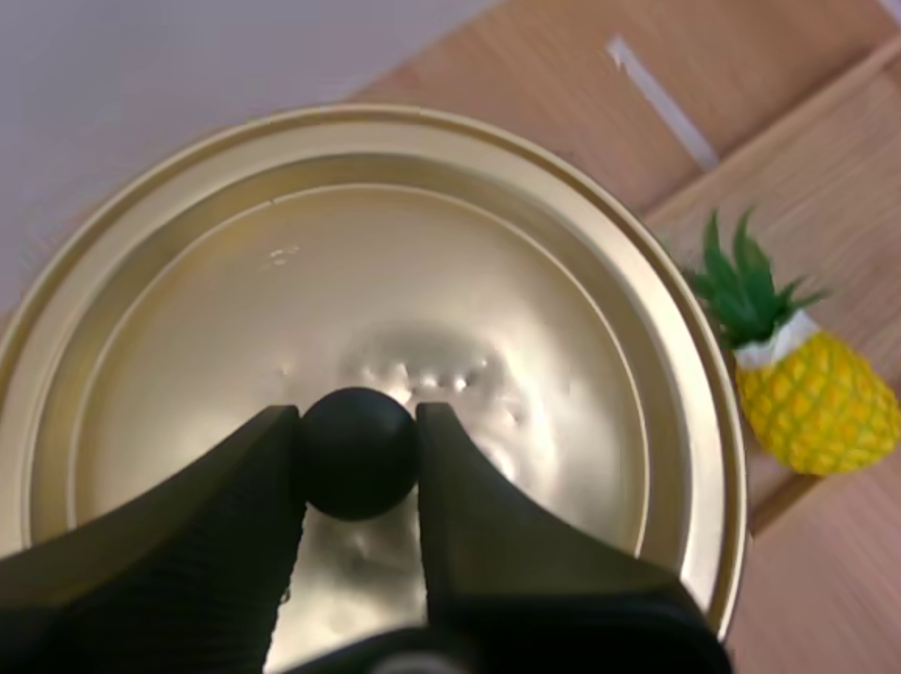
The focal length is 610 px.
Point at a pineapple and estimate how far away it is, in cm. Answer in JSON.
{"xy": [823, 415], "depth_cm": 25.4}
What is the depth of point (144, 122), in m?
0.315
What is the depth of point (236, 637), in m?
0.091
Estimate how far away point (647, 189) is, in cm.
33.4
